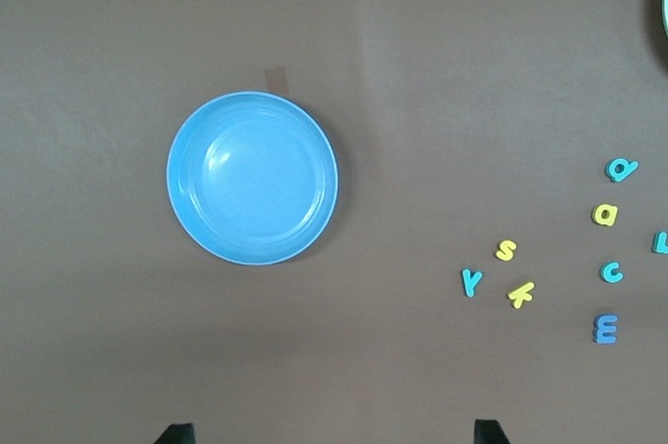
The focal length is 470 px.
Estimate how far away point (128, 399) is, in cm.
61.5
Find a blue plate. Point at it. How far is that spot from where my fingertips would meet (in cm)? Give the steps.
Where the fingertips would meet: pixel (337, 430), depth ≈ 16.4 cm
Blue plate: pixel (250, 169), depth ≈ 55.7 cm
Ahead = object depth - fingertip depth = 55.7 - 16.4 = 39.3 cm
Right of the fingertips ≈ -12.7 cm
Down from the fingertips ≈ -16.1 cm
Distance = sqrt(ahead^2 + right^2 + down^2) = sqrt(39.3^2 + (-12.7)^2 + (-16.1)^2) = 44.3 cm
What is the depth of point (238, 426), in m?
0.620
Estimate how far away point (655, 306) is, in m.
0.585
